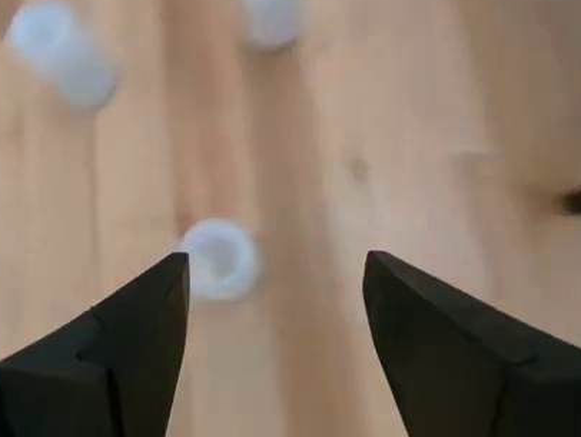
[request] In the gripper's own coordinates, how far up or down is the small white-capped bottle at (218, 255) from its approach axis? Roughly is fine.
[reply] Down by 0.06 m.
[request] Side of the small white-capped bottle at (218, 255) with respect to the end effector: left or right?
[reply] Left.
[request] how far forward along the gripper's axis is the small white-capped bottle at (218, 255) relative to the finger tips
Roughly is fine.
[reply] 0.12 m.
